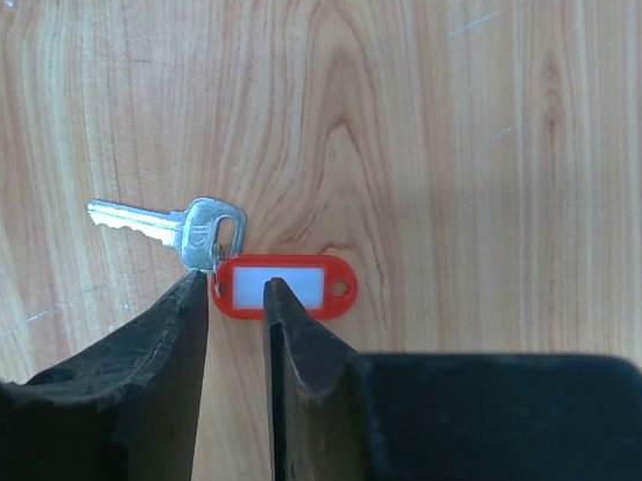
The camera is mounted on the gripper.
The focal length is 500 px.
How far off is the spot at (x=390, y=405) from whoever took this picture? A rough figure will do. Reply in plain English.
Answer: Relative to the camera, the spot at (x=390, y=405) sits at a depth of 34mm.
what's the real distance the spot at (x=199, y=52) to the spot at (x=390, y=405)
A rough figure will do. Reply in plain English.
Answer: The distance from the spot at (x=199, y=52) to the spot at (x=390, y=405) is 146mm.
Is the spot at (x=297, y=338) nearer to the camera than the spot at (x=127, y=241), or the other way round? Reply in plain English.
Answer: From the camera's viewpoint, the closer of the spot at (x=127, y=241) and the spot at (x=297, y=338) is the spot at (x=297, y=338).
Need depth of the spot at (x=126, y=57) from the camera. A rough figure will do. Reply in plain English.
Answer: The distance between the lens and the spot at (x=126, y=57) is 152mm.
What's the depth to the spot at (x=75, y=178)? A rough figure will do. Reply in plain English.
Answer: Relative to the camera, the spot at (x=75, y=178) sits at a depth of 157mm.
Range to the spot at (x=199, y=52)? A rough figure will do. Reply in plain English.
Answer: The camera sees the spot at (x=199, y=52) at a depth of 154mm.
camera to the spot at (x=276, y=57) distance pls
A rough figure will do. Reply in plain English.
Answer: The spot at (x=276, y=57) sits 157mm from the camera.
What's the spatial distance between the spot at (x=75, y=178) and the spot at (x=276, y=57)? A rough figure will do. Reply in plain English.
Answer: The spot at (x=75, y=178) and the spot at (x=276, y=57) sit about 77mm from each other.
